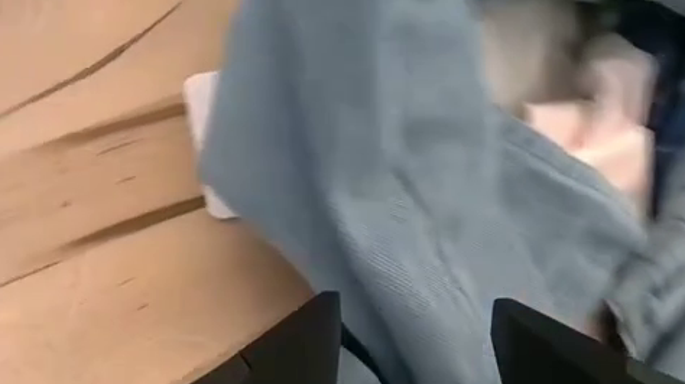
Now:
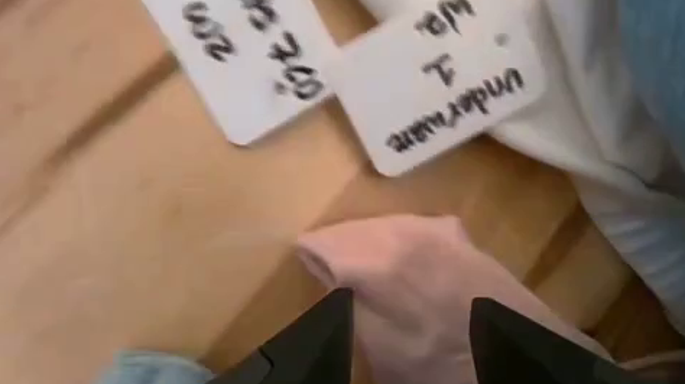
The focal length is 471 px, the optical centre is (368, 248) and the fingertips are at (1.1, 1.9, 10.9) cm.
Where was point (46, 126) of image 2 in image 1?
[72, 222]
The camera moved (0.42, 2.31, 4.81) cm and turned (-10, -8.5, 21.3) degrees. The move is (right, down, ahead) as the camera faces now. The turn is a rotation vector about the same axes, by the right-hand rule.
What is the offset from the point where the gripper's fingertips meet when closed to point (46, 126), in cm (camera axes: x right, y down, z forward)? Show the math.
Same point in image 1: (72, 222)
Lens distortion: small
Corrected for the turn = (72, 222) rotated by (10, 8.5, -21.3) degrees = (155, 236)
Parallax in y = 236 - 126 = 110 px
Pixels from centre = 236 - 248 = -12 px
Depth = (focal length * move down - pixels from centre * move ahead) / parallax = (471 * 2.31 - (-12) * 4.81) / 110 = (1088.01 - (-57.72)) / 110 = 1145.73 / 110 = 10.4 cm
Right of the camera = (x - centre x) * depth / focal length = (46 - 368) * 10.4 / 471 = -7.1 cm
Down from the camera = (y - centre y) * depth / focal length = (126 - 248) * 10.4 / 471 = -2.7 cm
Offset = (right, down, depth) - fingertips = (-7.1, -2.7, 10.4) - (1.1, 1.9, 10.9) = (-8.2, -4.6, -0.5) cm
Between the fingers? no
